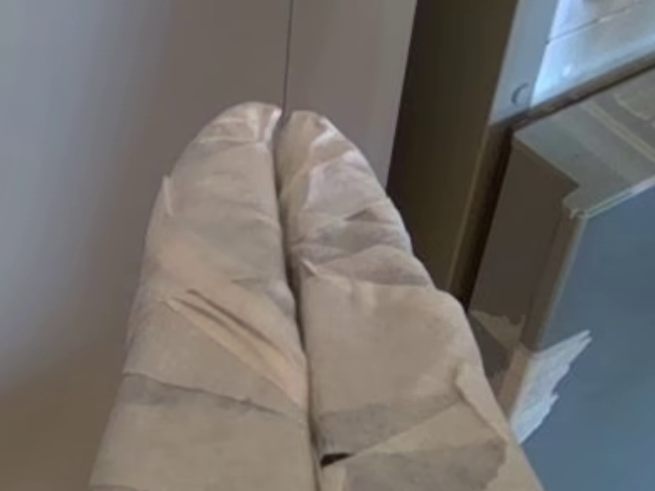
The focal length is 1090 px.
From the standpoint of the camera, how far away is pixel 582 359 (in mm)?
592

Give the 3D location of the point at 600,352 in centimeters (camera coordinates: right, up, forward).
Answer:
(14.1, -5.6, 60.1)

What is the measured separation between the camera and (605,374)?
0.629 m

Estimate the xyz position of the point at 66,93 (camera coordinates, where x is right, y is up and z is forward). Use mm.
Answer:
(-90, 52, 362)

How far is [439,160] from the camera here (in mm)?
546

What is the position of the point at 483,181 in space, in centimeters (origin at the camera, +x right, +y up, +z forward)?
(7.3, 3.1, 54.2)

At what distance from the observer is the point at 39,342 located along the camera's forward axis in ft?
1.429

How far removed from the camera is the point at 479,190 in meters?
0.544

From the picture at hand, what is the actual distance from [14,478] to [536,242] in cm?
26.6

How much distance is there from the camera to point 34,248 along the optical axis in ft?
1.309

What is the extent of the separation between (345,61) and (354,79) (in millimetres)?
12

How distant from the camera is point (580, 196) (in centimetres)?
49.4

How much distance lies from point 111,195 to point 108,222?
0.013 meters

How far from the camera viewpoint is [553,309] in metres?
0.531

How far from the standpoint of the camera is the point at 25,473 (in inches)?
19.20
